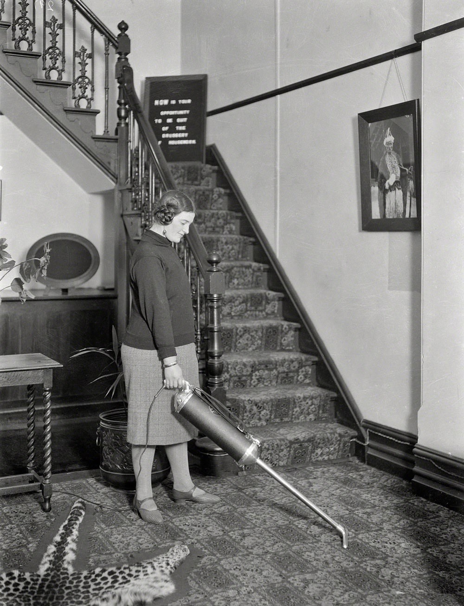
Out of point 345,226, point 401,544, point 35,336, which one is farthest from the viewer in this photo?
point 35,336

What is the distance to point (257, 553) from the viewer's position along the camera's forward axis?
3338 millimetres

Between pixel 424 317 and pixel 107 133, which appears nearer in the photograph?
pixel 424 317

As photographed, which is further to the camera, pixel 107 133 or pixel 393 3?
pixel 107 133

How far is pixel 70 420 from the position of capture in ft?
20.5

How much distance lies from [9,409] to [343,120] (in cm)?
390

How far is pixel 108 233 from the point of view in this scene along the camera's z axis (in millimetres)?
7398

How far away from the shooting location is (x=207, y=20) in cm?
741

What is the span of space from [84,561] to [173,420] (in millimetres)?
916

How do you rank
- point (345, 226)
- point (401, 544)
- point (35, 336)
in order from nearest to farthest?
1. point (401, 544)
2. point (345, 226)
3. point (35, 336)

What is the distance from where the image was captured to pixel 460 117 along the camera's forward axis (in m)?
3.94

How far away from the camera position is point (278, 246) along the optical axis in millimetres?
6223

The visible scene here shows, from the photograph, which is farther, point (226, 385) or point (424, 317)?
point (226, 385)

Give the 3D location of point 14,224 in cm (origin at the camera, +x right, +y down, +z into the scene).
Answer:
(-225, -81, 695)

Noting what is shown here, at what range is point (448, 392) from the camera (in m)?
4.09

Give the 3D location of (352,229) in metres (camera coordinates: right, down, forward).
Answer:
(0.93, -0.57, 5.21)

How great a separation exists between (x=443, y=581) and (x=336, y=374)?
95.5 inches

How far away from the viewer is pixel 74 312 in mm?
6484

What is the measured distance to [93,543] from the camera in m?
3.41

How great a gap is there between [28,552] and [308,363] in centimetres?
294

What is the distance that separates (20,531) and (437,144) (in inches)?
129

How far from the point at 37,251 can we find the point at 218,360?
3046 millimetres

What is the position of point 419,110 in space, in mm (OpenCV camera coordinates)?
(1238, -1271, 4445)
